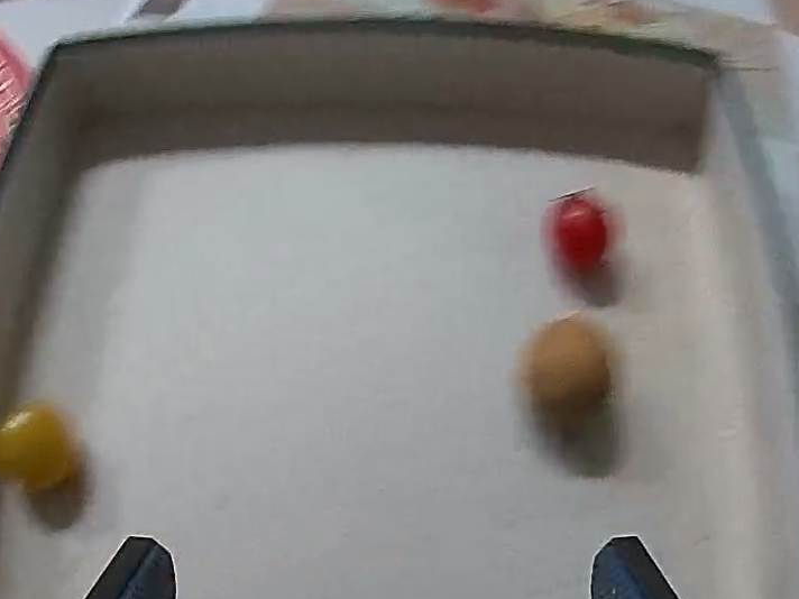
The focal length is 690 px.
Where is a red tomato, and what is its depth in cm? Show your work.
Pixel: (579, 222)
Opposite edges: (569, 197), (593, 269)
Size in the image = √((593 - 569)² + (269 - 197)²) = 76 px
Physical size ≈ 2.0 cm
Distance from the camera = focal length · physical size / size in the image = 690 · 2.0 / 76 = 18.2 cm
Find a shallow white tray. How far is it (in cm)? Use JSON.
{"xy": [262, 252], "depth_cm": 19.0}
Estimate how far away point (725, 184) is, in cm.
18.2
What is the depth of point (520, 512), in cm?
16.1
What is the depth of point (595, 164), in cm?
20.0
